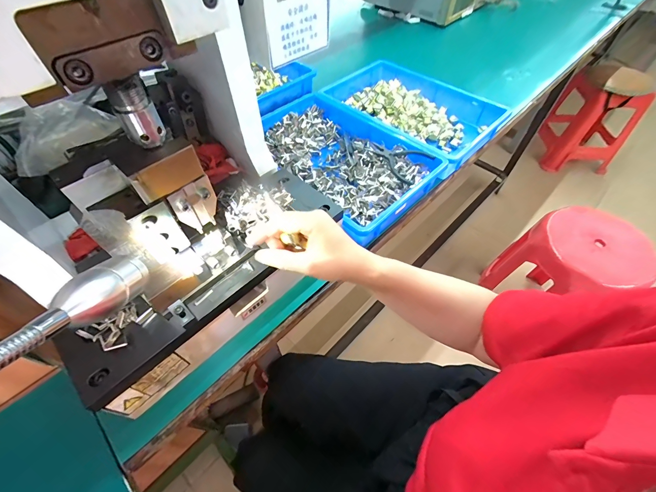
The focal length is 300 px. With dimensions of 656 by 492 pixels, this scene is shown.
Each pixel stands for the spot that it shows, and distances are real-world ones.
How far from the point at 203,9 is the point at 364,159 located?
0.436 m

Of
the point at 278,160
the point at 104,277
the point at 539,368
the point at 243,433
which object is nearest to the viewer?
the point at 104,277

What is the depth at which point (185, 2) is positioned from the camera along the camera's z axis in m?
0.183

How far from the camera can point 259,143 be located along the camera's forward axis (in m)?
0.474

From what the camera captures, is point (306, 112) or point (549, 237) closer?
point (306, 112)

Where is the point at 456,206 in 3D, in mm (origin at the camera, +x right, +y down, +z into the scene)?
(621, -191, 1446)

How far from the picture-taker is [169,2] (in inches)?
6.97

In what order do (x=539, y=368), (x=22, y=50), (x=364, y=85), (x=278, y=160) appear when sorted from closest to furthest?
(x=22, y=50)
(x=539, y=368)
(x=278, y=160)
(x=364, y=85)

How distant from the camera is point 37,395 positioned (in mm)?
471

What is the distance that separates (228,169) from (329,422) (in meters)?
0.445

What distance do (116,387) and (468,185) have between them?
1.529m

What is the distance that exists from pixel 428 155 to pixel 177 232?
45.3 centimetres

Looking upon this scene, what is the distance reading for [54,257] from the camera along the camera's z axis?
1.167 feet

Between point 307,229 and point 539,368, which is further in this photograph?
point 307,229

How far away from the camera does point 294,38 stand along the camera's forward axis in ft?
1.296

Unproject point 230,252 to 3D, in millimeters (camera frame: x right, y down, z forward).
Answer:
(-116, 8, 355)

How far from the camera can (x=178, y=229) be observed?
27.4 cm

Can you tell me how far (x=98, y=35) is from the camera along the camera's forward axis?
0.173 m

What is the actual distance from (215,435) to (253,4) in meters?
1.051

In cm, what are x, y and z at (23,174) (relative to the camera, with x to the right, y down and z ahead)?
(-49.2, -11.6, 48.4)

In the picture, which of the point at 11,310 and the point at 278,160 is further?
the point at 278,160

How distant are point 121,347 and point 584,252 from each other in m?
1.016

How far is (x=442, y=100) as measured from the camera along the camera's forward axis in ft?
2.436
